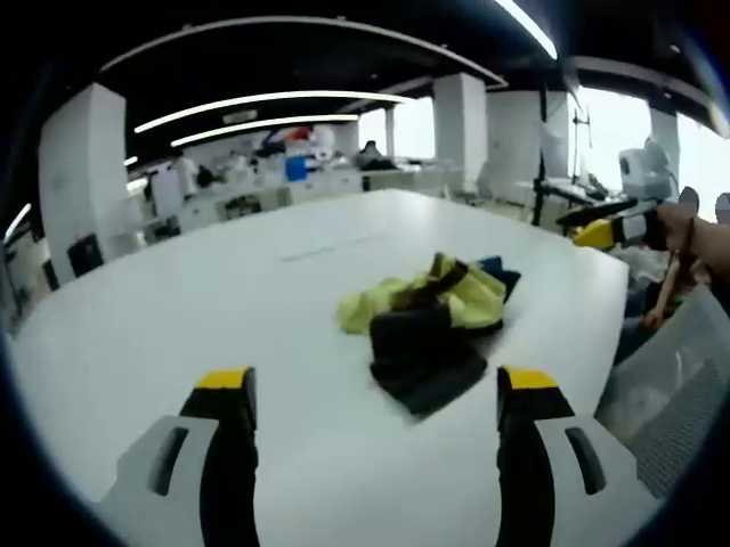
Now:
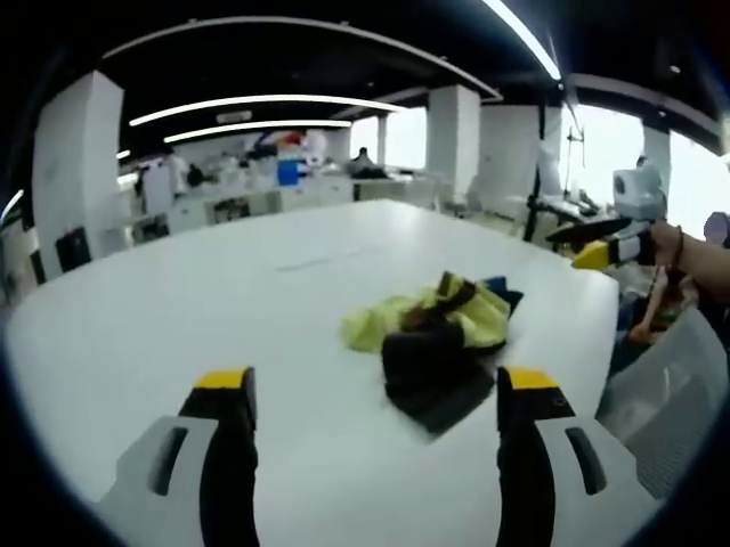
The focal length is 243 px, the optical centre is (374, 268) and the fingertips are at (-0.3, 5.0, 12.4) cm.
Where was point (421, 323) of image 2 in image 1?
[411, 303]
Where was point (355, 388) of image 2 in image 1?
[347, 371]
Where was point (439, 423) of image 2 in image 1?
[425, 404]
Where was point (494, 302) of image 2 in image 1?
[488, 283]
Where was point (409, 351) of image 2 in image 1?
[398, 330]
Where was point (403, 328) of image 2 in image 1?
[393, 309]
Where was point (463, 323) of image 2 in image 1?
[451, 302]
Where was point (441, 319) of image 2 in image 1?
[433, 300]
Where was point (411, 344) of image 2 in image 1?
[399, 324]
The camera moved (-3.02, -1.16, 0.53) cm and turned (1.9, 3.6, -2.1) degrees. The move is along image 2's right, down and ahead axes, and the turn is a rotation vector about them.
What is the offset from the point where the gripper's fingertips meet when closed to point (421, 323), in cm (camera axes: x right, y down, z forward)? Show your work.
In image 1: (411, 303)
Lens distortion: small
Corrected for the turn = (411, 303) rotated by (-1.9, -3.6, 2.1) degrees = (394, 312)
Parallax in x = 394 - 421 = -27 px
Pixels from centre = 394 - 374 = 20 px
Depth = (focal length * move right - pixels from centre * move ahead) / parallax = (243 * (-3.02) - 20 * 0.53) / (-27) = (-733.86 - 10.6) / (-27) = -744.46 / (-27) = 27.6 cm
Right of the camera ~ 5.5 cm
Down from the camera ~ 6.4 cm
From the fingertips = (right, down, depth) - fingertips = (5.5, 6.4, 27.6) - (-0.3, 5.0, 12.4) = (5.8, 1.4, 15.2) cm
If I closed now, would that point be between the fingertips? no
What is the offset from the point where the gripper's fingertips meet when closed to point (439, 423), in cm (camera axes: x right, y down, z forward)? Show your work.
In image 1: (425, 404)
Lens distortion: too large to triangulate
Depth by eye ~ 18.3 cm
Right of the camera ~ 6.0 cm
Down from the camera ~ 14.1 cm
From the fingertips = (right, down, depth) - fingertips = (6.0, 14.1, 18.3) - (-0.3, 5.0, 12.4) = (6.3, 9.1, 5.9) cm
If I closed now, would that point be between the fingertips? no
